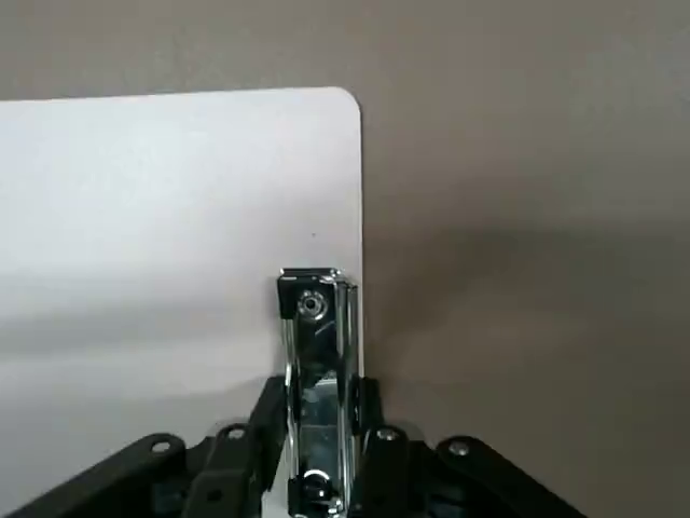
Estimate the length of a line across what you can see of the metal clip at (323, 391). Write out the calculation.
Real size ≈ 2.3 cm
Edge pixels: (287, 393), (355, 390)
Size in pixels = √((355 − 287)² + (393 − 390)²) = 68 px
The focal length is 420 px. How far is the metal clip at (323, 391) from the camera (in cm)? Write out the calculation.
Depth = focal length × real size / size in pixels = 420 × 2.3 / 68 = 14.2 cm
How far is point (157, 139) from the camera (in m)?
0.14
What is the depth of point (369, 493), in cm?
7.9
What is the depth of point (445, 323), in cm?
15.5
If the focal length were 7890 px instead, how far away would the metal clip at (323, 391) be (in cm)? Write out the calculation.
Depth = focal length × real size / size in pixels = 7890 × 2.3 / 68 = 266.9 cm
